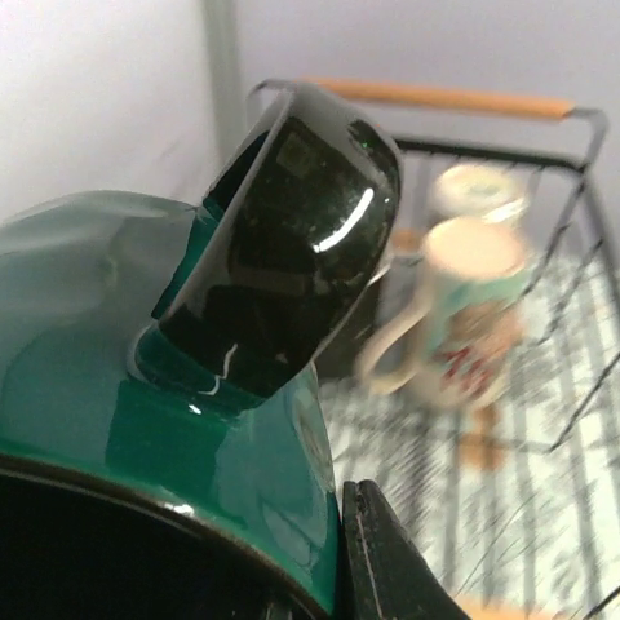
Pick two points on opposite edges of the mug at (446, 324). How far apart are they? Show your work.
Physical size ~ 15.6 cm
Edge pixels: (423, 400), (478, 219)
Size in pixels = sqrt((478 - 423)**2 + (400 - 219)**2) = 189 px
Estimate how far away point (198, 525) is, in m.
0.056
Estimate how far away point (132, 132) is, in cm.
55.4
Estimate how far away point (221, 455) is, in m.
0.064
